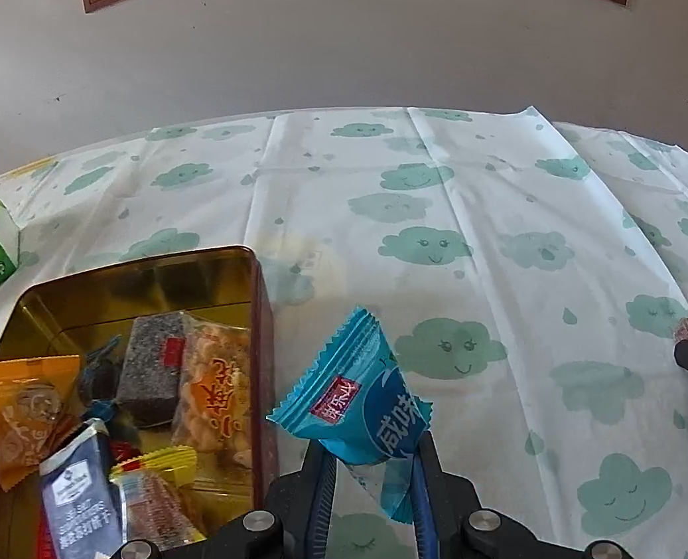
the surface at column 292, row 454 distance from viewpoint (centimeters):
19.1
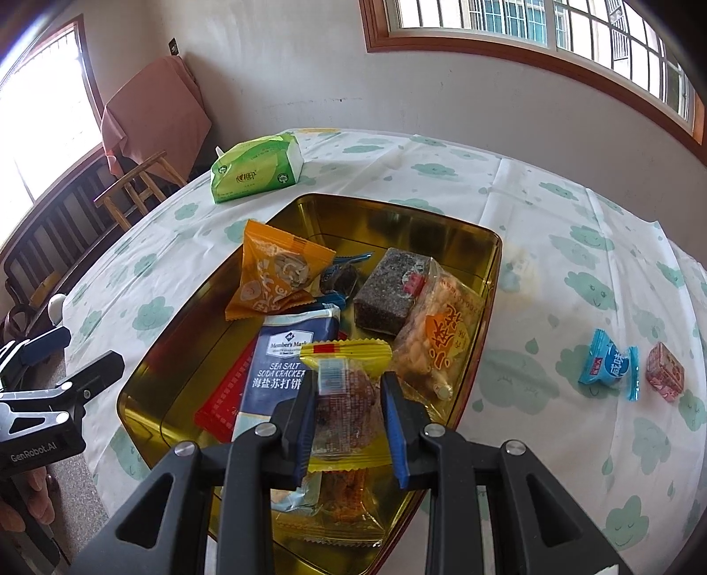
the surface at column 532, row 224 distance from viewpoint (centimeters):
24.6
